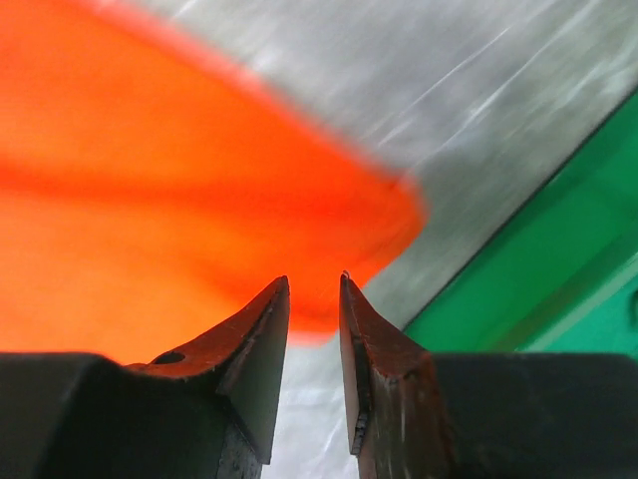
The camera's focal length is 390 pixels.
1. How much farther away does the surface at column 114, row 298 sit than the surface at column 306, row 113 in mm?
approximately 33 millimeters
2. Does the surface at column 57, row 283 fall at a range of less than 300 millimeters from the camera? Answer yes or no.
yes
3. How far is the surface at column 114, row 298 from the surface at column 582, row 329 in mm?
approximately 290 millimeters
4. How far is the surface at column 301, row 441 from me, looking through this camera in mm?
approximately 302 millimeters
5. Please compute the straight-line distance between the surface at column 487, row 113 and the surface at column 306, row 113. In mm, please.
approximately 76 millimeters
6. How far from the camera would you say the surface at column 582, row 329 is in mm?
approximately 267 millimeters
